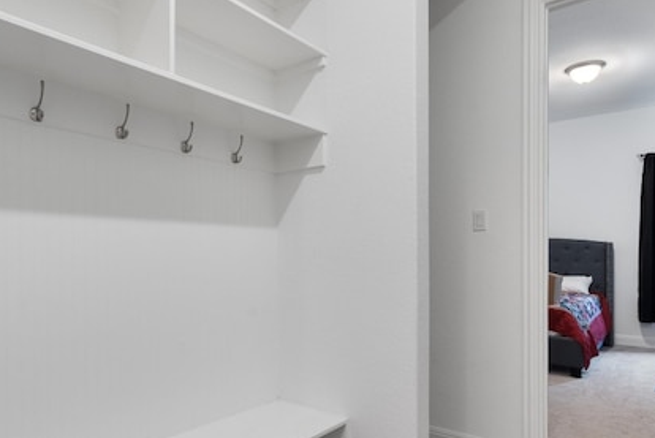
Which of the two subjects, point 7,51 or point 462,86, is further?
point 462,86

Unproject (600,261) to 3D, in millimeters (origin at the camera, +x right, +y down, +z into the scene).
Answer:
(3066, 502, 5386)

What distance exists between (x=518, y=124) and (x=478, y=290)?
819 mm

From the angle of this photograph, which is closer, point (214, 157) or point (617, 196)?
point (214, 157)

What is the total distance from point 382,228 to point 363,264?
148 millimetres

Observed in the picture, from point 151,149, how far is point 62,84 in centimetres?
30

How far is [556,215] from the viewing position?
581 cm

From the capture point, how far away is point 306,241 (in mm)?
1790

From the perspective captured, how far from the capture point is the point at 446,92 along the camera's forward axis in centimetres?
255

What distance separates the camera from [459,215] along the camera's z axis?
2.44 metres

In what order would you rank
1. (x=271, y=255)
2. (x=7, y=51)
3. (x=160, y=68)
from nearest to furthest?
(x=7, y=51)
(x=160, y=68)
(x=271, y=255)

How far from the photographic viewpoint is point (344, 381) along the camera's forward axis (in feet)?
5.41

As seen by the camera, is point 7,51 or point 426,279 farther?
point 426,279

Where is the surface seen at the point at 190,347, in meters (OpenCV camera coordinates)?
(-0.46, 0.44, 1.50)

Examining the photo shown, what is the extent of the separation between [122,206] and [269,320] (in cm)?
74

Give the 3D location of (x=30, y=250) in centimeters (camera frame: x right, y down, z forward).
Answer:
(-77, 8, 114)

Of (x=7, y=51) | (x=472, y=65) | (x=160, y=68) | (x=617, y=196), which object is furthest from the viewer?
(x=617, y=196)

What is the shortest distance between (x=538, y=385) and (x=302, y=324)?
46.6 inches

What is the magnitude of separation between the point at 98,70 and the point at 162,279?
0.64m

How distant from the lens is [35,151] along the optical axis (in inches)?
46.0

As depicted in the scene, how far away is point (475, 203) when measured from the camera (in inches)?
94.2

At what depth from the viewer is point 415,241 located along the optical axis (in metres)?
1.53

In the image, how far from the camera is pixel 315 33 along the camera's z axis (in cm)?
183
